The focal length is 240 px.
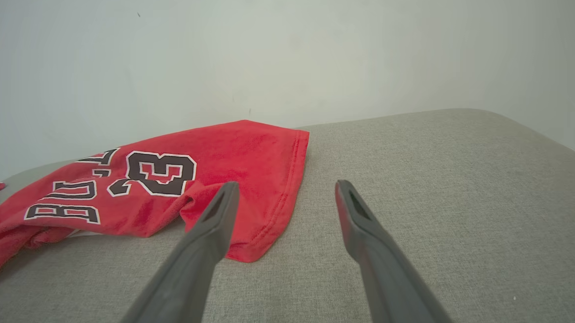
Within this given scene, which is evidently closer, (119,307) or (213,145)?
(119,307)

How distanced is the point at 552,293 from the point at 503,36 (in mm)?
586

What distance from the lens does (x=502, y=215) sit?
0.662 feet

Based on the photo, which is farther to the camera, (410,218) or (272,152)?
(272,152)

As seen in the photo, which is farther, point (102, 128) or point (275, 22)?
point (102, 128)

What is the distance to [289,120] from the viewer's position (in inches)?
24.43

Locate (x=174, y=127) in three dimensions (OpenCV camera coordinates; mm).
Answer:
(-292, -87, 644)

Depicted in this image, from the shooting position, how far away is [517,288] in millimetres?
150

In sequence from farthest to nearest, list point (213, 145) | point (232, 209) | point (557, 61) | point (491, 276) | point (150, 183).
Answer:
1. point (557, 61)
2. point (213, 145)
3. point (150, 183)
4. point (491, 276)
5. point (232, 209)

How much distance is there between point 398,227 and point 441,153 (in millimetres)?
150

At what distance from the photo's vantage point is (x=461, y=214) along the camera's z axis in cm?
20.9

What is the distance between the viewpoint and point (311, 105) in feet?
1.976

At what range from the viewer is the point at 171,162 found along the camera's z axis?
30.8cm

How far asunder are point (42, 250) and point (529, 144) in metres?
0.604

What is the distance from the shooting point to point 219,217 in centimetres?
8.7

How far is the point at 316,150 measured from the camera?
35.3 cm

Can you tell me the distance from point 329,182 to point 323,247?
90 mm

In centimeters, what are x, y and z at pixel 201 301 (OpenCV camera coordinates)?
(-2.5, 4.0, 6.7)

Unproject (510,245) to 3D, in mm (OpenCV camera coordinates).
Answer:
(179, 67, 176)

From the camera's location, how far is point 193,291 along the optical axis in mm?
63

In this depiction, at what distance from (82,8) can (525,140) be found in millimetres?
858

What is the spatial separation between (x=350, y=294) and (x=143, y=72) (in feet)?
2.127

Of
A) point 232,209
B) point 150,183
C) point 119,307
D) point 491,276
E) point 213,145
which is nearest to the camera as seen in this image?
point 232,209
